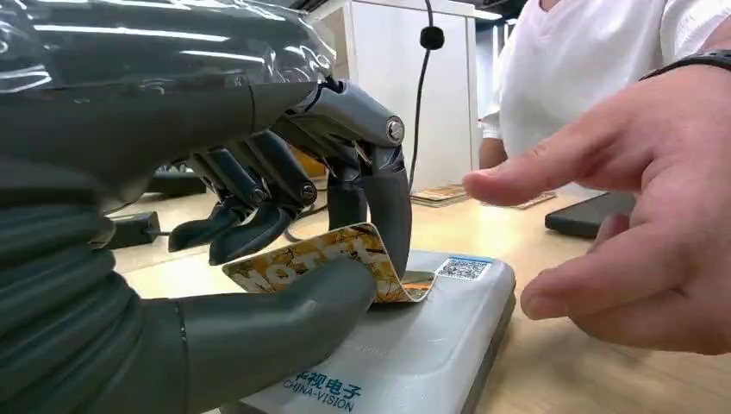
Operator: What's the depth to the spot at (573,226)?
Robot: Approx. 0.256m
